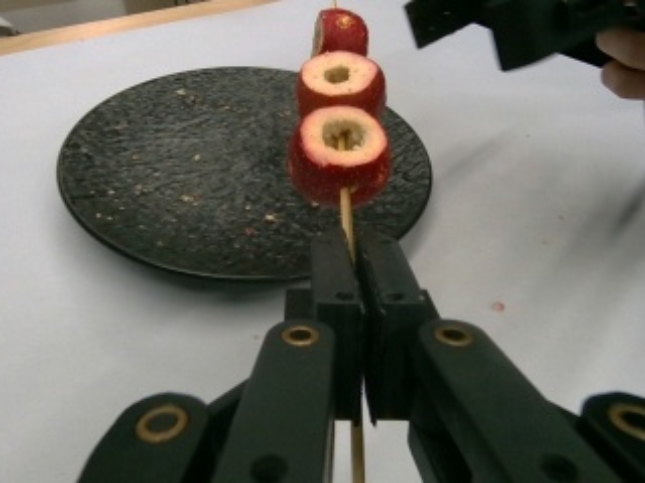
Between the round black plate @ 160,182 and the spot at 410,103, how far is it?
8.8 inches
Tell me how far into the scene the spot at 15,280 sits, measured from the camera.
7.6 inches
Which object, the spot at 480,316 or the spot at 410,103, has more distance to the camera?
the spot at 410,103
For the round black plate @ 160,182 and the spot at 432,437, how much farther from the camera is the first?
6.5 inches
how far between the spot at 480,316 and the spot at 198,300
5.3 inches
camera-to-spot at 198,300 minus camera-to-spot at 402,387?
4.7 inches
Where along the depth axis is the spot at 256,302, counting from the camera?
7.9 inches
